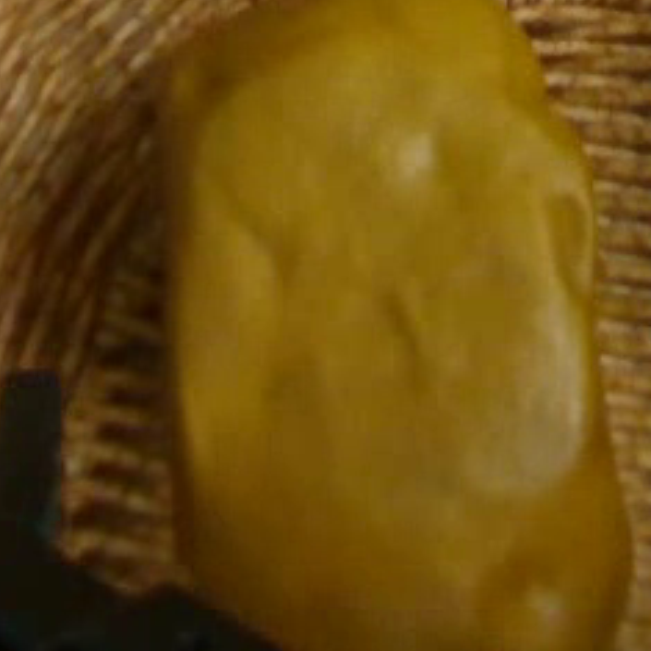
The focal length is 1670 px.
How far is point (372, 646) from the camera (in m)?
0.187
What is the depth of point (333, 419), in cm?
19.2
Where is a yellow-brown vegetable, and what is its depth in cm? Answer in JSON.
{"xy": [405, 502], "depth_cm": 18.9}
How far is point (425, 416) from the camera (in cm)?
19.1
